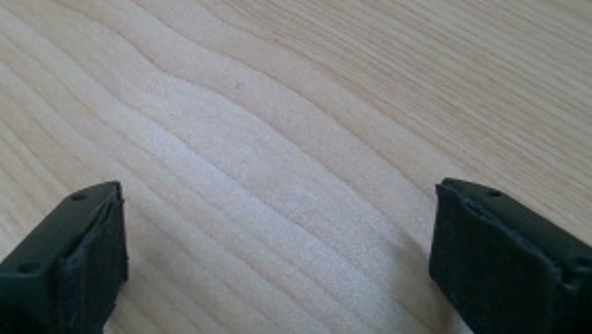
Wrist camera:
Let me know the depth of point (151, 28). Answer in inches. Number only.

5.5

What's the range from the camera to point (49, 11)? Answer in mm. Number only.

140

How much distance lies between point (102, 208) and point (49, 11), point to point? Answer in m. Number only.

0.097

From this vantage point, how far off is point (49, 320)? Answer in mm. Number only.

57

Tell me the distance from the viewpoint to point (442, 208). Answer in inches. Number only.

3.7

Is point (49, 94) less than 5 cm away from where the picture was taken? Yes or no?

no

